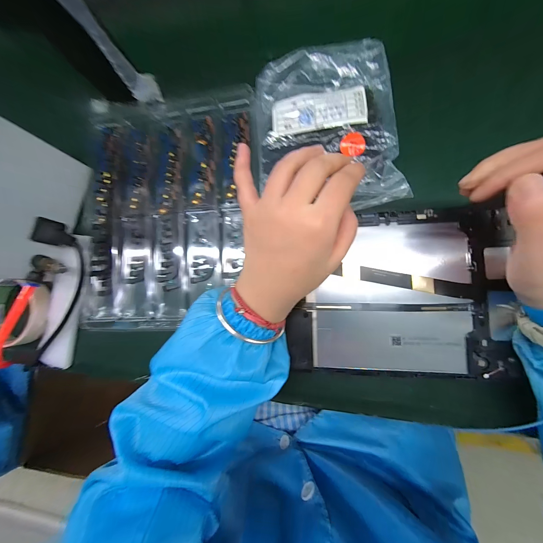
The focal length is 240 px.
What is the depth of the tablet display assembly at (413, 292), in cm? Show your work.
Endpoints: (288, 320), (513, 320)
Actual size ≈ 20.6 cm
Size in pixels = 513 − 288 = 225 px
Depth = focal length × actual size / size in pixels = 240 × 20.6 / 225 = 22.0 cm
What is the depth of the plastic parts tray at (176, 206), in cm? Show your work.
Endpoints: (165, 101), (166, 327)
Actual size ≈ 27.1 cm
Size in pixels = √((166 − 165)² + (327 − 101)²) = 226 px
Depth = focal length × actual size / size in pixels = 240 × 27.1 / 226 = 28.8 cm
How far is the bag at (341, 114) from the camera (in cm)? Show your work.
Endpoints: (355, 41), (355, 210)
Actual size ≈ 17.9 cm
Size in pixels = 210 − 41 = 169 px
Depth = focal length × actual size / size in pixels = 240 × 17.9 / 169 = 25.4 cm
